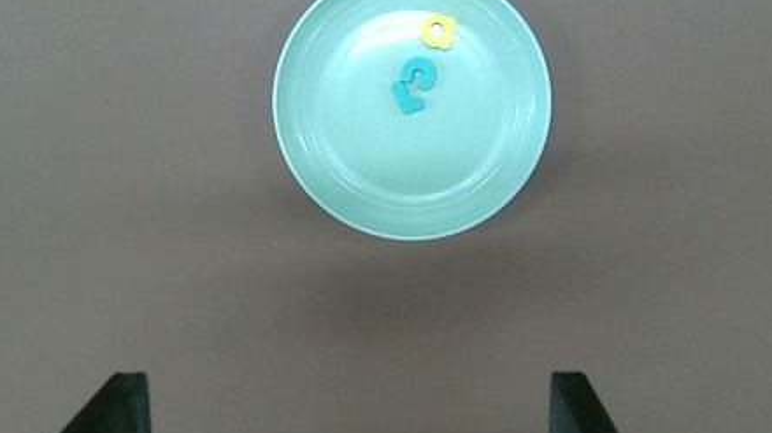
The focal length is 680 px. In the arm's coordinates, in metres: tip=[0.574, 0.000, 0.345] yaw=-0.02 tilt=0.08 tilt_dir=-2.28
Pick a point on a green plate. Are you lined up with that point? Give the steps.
Green plate: pixel (411, 88)
Going straight down, the gripper lands at: (406, 143)
Offset right in the image: about 0.004 m
Offset up in the image: about 0.040 m
Image right, in the arm's axes = (cos(yaw), sin(yaw)) = (cos(-0.02), sin(-0.02)) = (1.000, -0.020)
Image up, in the arm's axes = (-sin(yaw), cos(yaw)) = (0.020, 1.000)
Move = offset right * image right + offset up * image up = 0.004 * (1.000, -0.020) + 0.040 * (0.020, 1.000) = (0.005, 0.040) m
Target = tip + move = (0.574, 0.000) + (0.005, 0.040) = (0.579, 0.040) m
Distance to move = sqrt(0.005^2 + 0.040^2) = 0.040 m
Lined up (within 0.02 m)? 0.040 >= 0.02, so no
